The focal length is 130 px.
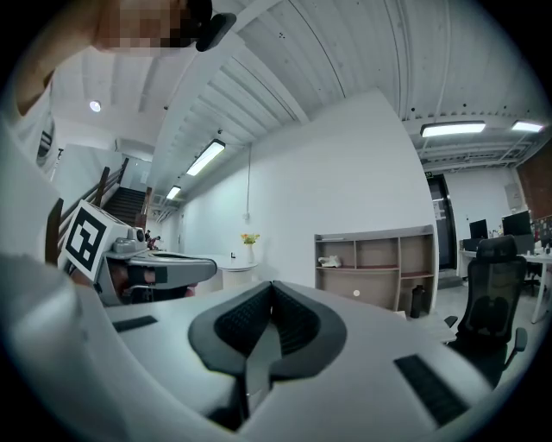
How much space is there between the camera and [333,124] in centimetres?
118.3

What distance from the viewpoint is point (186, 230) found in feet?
11.472

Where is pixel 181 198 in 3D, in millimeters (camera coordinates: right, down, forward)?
(-3321, -662, 4010)

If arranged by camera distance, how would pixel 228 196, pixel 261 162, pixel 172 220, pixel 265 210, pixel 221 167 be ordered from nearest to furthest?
pixel 265 210, pixel 261 162, pixel 228 196, pixel 221 167, pixel 172 220

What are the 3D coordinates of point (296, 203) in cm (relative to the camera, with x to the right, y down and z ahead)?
(22.0, -15.1, 135.1)

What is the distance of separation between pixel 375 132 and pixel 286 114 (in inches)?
45.28

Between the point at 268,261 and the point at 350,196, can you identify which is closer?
the point at 350,196

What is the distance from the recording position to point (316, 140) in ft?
4.249

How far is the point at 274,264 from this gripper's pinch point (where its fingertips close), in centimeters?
138.4

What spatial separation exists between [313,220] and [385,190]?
67.4 cm

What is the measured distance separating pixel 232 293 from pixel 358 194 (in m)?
1.185

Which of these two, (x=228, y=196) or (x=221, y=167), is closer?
(x=228, y=196)

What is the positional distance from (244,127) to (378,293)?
250.0 centimetres

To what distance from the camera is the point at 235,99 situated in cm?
123.9

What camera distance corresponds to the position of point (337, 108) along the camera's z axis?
1.164 m

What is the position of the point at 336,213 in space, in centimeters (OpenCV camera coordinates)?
(54.0, -3.5, 108.0)

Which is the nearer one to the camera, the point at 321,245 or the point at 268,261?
the point at 321,245

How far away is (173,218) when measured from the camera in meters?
4.696

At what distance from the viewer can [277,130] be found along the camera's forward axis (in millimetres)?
1706

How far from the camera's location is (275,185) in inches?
61.52

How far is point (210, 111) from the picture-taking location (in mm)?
1340

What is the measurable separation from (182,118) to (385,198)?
7.713 feet

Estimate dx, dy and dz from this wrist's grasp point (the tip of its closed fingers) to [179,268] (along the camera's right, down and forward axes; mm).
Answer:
(-103, 6, 18)

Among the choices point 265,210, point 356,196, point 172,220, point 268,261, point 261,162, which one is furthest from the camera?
point 172,220

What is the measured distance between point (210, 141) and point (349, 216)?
231.5 cm

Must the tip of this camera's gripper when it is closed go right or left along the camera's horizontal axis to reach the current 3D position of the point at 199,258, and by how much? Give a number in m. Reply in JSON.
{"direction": "left", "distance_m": 0.098}

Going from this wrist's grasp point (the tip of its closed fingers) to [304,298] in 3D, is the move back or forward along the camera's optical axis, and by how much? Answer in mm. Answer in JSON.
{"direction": "back", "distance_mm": 28}
